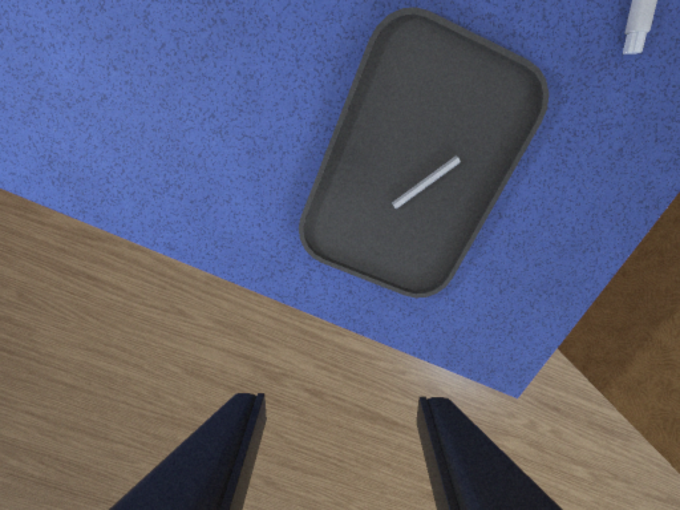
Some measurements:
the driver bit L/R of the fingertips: right
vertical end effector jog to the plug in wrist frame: 14.6 centimeters up
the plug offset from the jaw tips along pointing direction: 27.2 centimeters
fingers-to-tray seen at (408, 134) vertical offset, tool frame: 5.9 centimeters up
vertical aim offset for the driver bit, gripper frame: 1.6 centimeters up
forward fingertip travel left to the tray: 28.0 centimeters
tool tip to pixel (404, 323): 32.3 centimeters
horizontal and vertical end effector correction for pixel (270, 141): 7.2 centimeters left, 5.3 centimeters up
